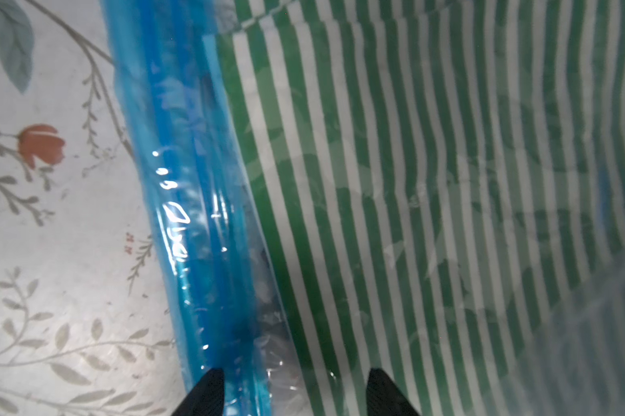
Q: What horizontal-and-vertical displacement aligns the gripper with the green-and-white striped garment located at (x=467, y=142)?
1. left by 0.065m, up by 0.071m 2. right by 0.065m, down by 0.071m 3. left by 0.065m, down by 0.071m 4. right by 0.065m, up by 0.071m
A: 4
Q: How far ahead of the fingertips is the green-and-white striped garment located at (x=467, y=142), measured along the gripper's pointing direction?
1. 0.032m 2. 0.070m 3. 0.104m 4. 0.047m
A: 4
